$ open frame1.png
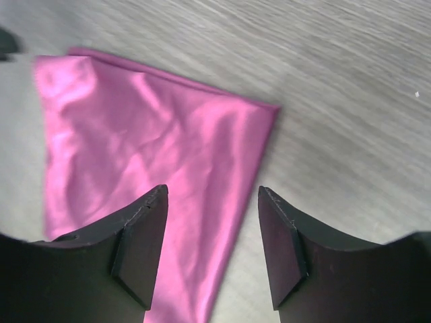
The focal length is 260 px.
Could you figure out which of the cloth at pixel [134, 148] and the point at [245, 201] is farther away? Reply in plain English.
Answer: Of the cloth at pixel [134, 148] and the point at [245, 201], the camera is farther from the cloth at pixel [134, 148].
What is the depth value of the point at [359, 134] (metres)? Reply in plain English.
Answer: From the look of it, the point at [359, 134] is 0.178 metres from the camera.
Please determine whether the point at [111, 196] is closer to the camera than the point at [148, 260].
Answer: No.
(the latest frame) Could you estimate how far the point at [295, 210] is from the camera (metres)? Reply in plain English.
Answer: From the lens, the point at [295, 210] is about 0.106 metres away.
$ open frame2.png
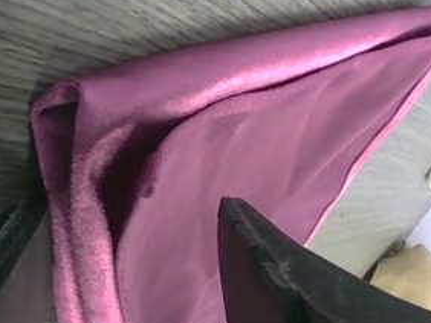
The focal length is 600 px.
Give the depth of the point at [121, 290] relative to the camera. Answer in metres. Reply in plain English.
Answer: From the viewpoint of this photo, the point at [121, 290] is 0.158 metres away.
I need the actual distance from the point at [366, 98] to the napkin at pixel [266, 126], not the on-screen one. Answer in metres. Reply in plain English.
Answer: The vector from the point at [366, 98] to the napkin at pixel [266, 126] has a length of 0.078 metres.
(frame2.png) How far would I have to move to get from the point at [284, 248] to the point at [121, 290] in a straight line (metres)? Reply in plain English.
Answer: The Euclidean distance from the point at [284, 248] to the point at [121, 290] measures 0.066 metres.
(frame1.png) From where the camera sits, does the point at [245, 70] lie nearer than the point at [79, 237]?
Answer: No.
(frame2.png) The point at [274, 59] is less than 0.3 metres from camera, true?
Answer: Yes.
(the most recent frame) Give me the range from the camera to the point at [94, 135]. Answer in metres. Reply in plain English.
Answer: The camera sees the point at [94, 135] at a depth of 0.135 metres.
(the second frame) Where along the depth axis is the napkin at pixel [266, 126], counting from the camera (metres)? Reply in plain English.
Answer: The picture puts the napkin at pixel [266, 126] at a depth of 0.207 metres.
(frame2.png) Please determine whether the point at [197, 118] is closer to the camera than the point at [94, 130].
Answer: No.
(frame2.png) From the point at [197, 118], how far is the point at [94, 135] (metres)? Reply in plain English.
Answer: The point at [197, 118] and the point at [94, 135] sit about 0.036 metres from each other.
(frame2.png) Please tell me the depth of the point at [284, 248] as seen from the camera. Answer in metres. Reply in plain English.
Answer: The point at [284, 248] is at a depth of 0.106 metres.
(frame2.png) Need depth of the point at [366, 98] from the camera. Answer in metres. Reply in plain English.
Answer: Measured from the camera, the point at [366, 98] is 0.266 metres away.
